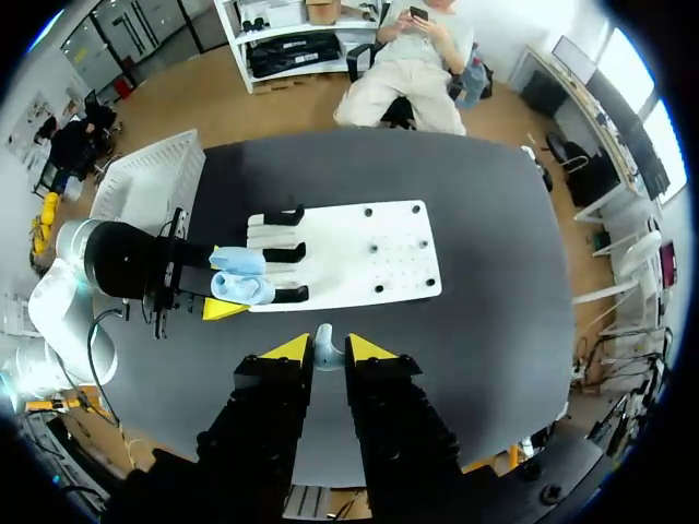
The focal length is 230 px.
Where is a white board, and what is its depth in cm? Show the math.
Pixel: (377, 259)
Edge pixels: (337, 207), (347, 307)
Span in the image = √((347 − 337)² + (307 − 207)²) = 100 px
Physical span ≈ 15.7 cm
Distance from the camera = focal length × physical span ÷ span in the image = 230 × 15.7 ÷ 100 = 36.1 cm
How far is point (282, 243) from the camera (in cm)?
35.5
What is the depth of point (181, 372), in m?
0.304
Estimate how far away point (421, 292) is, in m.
0.326
